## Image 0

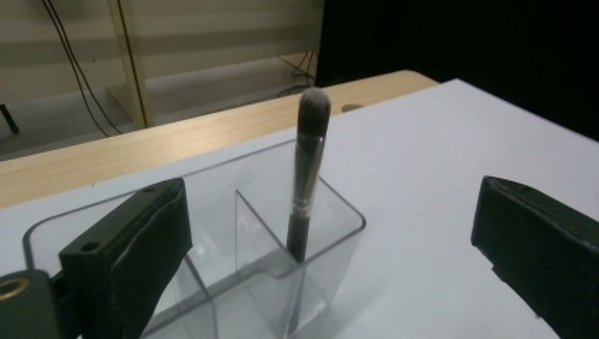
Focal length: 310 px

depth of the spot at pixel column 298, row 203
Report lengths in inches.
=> 6.6 inches
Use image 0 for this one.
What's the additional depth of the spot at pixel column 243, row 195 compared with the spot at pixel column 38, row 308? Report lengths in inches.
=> 4.6 inches
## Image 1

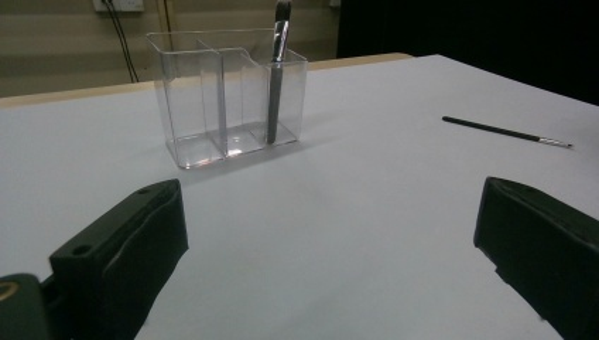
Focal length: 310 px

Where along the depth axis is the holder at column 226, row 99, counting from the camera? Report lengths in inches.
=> 10.0 inches
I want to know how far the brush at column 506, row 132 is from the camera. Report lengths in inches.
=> 15.1 inches
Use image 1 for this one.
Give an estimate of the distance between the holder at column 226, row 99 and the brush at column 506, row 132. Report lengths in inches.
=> 13.6 inches
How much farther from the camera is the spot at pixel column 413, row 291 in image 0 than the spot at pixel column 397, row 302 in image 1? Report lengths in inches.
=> 1.5 inches
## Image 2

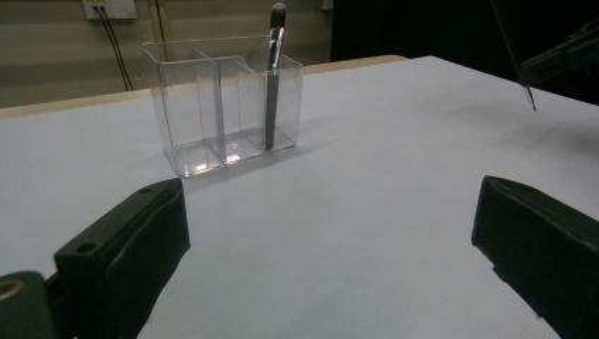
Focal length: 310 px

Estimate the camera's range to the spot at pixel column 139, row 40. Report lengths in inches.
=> 49.9 inches
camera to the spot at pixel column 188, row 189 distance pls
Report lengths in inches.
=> 10.2 inches
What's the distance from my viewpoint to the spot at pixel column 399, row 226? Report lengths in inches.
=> 9.5 inches
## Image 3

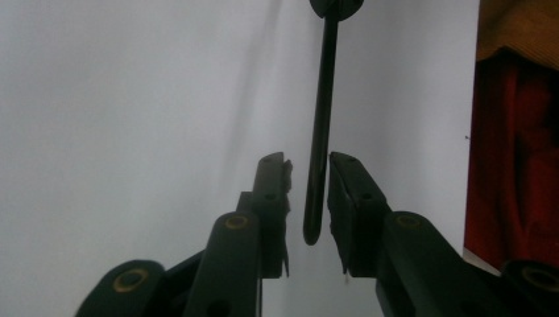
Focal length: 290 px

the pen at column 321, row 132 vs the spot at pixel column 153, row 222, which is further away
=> the spot at pixel column 153, row 222
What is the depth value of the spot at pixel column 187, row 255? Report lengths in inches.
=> 5.5 inches
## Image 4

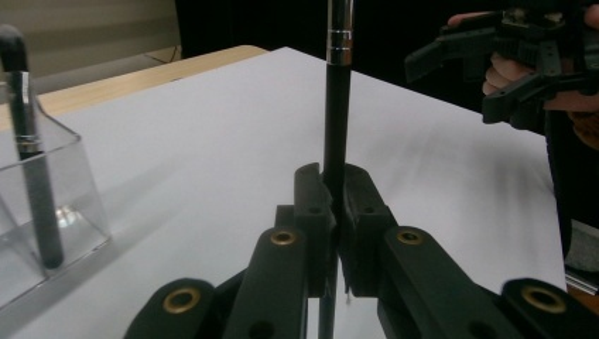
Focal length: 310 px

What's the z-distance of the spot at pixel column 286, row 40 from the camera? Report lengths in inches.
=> 47.6 inches
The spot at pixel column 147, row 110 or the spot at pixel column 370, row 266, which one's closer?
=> the spot at pixel column 370, row 266
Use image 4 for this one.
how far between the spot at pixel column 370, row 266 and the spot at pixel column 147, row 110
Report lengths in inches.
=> 14.2 inches
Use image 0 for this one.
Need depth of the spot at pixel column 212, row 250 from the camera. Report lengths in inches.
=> 6.7 inches
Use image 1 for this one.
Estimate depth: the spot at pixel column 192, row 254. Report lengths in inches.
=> 7.9 inches
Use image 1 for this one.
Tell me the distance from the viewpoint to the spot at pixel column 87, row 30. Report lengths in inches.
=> 45.0 inches
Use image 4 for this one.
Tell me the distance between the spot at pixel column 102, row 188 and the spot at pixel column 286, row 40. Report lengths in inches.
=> 43.1 inches
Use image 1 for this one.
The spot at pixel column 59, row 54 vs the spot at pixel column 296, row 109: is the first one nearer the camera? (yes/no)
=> no
